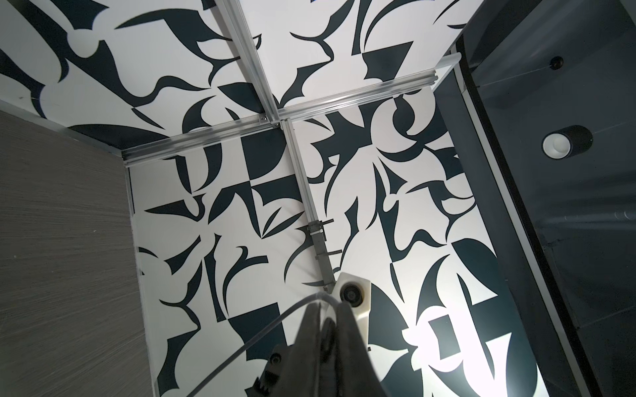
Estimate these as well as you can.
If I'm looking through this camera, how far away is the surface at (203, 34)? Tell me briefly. About 39.1 cm.
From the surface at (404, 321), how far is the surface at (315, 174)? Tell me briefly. roughly 45.8 cm
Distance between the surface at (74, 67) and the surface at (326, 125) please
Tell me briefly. About 54.0 cm apart.
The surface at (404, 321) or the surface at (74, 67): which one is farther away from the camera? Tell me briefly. Looks like the surface at (404, 321).
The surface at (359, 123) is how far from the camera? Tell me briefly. 70.2 cm, roughly.
